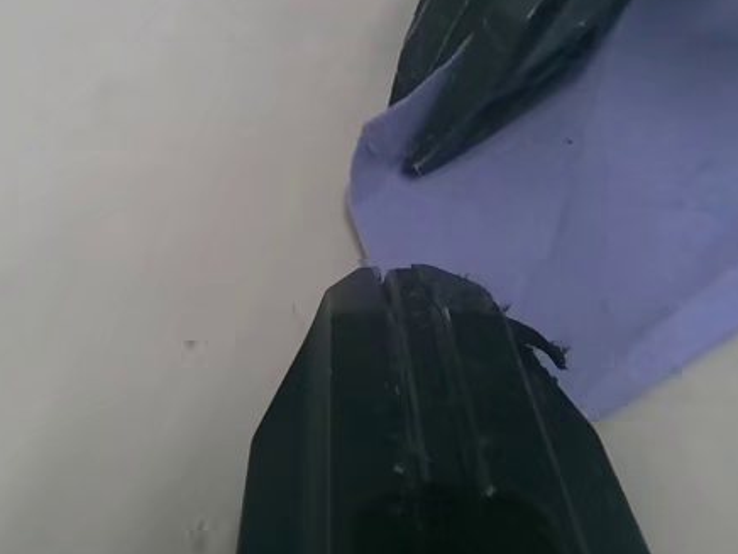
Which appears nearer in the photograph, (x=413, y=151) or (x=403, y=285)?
(x=403, y=285)

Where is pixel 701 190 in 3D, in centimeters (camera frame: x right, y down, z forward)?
(5.4, -1.4, 10.9)

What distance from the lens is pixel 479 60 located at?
0.102 metres

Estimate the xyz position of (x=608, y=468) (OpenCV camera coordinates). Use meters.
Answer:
(0.023, 0.018, 0.065)

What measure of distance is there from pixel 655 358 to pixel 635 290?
0.41 inches

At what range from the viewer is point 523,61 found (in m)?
0.102

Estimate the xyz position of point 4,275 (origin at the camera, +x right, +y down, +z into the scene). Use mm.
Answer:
(-55, 0, 99)

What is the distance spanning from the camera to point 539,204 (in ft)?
0.357

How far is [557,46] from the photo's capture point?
0.337ft

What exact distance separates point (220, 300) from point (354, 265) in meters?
0.021

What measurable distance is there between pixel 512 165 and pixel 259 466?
0.224 ft

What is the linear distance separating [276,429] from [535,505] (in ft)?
0.082

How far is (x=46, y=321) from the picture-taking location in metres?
0.095

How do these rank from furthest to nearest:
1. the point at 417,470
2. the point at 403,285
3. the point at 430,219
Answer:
the point at 430,219 > the point at 403,285 > the point at 417,470

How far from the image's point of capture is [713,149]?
11.4 centimetres

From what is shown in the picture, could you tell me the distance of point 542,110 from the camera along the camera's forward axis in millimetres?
115

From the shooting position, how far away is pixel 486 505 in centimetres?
5.7

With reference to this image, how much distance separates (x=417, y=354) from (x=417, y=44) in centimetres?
5.9

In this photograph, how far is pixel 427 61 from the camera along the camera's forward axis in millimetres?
105

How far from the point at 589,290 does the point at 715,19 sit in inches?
2.76

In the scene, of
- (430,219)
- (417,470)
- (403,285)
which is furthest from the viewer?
(430,219)

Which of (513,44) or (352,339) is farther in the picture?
(513,44)
